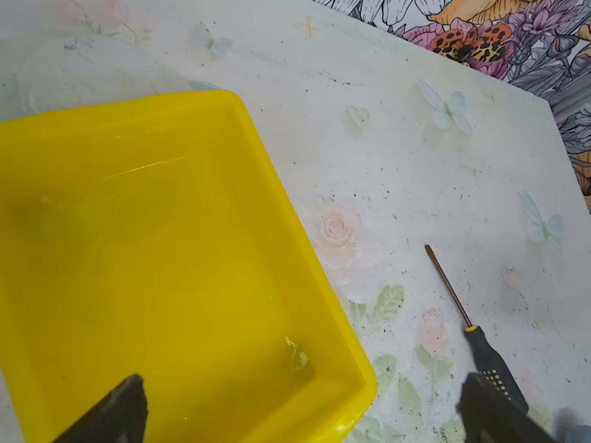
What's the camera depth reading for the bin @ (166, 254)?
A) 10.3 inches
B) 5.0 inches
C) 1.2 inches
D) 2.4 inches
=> A
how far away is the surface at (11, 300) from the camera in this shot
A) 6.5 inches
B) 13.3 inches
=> A
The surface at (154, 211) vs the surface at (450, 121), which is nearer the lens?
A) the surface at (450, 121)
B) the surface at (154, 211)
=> B
